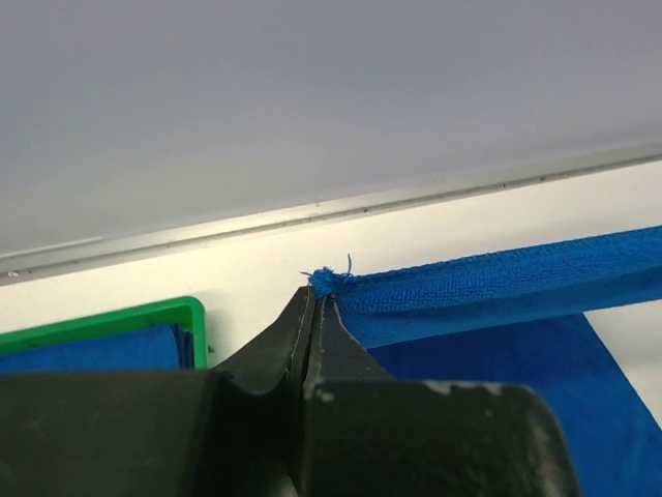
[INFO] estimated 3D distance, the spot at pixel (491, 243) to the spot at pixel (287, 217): 10.7 in
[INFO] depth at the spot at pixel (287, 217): 22.1 in
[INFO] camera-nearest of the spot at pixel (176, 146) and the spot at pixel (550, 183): the spot at pixel (176, 146)
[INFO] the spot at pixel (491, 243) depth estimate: 20.5 in
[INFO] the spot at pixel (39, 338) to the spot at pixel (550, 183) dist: 25.9 in
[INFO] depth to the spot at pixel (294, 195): 21.8 in
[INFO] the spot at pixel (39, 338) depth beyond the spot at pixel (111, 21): 4.6 in
